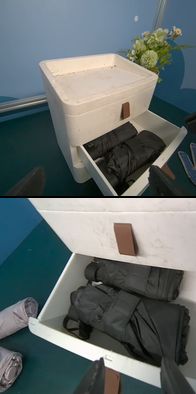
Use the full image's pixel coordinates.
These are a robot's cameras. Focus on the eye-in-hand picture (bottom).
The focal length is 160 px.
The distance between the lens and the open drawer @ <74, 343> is 0.20 m.
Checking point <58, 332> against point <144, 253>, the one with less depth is point <144, 253>.
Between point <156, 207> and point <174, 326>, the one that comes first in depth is point <156, 207>.
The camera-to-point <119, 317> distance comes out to 0.21 m.
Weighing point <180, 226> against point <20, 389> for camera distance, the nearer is point <180, 226>.
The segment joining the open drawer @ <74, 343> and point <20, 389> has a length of 0.26 m.
